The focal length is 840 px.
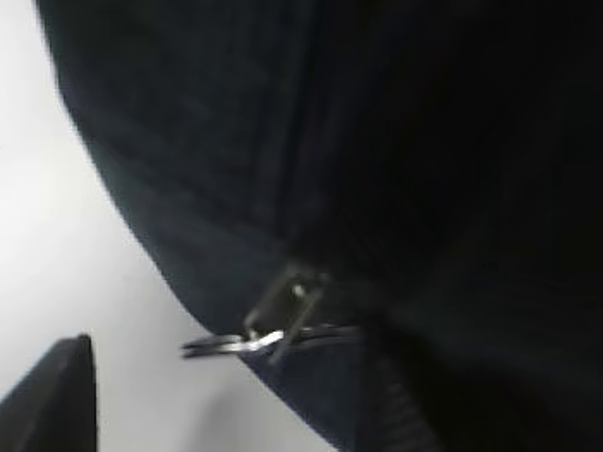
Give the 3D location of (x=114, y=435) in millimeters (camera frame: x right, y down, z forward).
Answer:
(-38, 43, 172)

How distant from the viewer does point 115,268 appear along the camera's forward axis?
19.1 centimetres

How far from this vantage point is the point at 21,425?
3.50 inches

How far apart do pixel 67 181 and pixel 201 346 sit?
57 mm

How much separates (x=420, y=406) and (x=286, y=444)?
0.08 m

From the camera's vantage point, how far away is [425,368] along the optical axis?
4.15 inches

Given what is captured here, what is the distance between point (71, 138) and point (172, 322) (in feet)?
0.19

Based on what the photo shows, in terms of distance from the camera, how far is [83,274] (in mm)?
191

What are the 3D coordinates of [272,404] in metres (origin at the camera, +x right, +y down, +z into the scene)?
(-0.006, 0.036, 0.172)

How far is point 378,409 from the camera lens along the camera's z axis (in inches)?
4.28

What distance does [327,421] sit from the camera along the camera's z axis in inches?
6.22

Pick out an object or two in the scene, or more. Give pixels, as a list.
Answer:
- dark navy lunch bag (456,59)

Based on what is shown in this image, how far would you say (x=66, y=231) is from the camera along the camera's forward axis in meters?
0.20

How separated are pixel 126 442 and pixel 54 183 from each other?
0.07 m

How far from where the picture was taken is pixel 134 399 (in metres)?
0.17
